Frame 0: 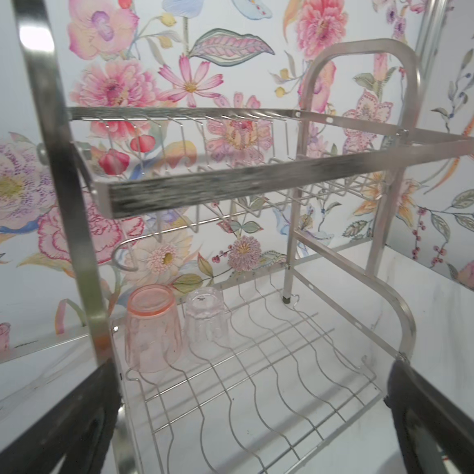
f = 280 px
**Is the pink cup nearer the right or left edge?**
left

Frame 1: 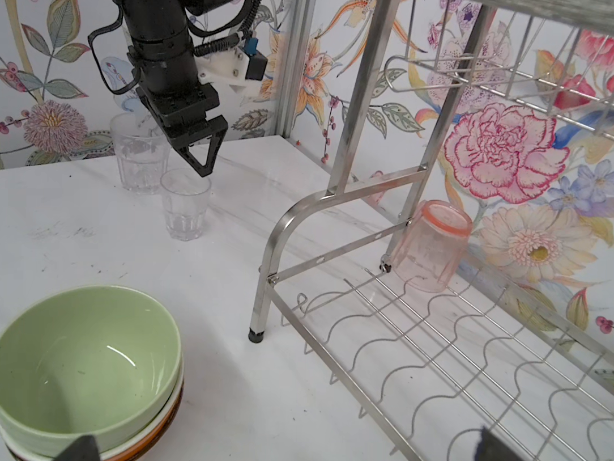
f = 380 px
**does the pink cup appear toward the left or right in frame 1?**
right

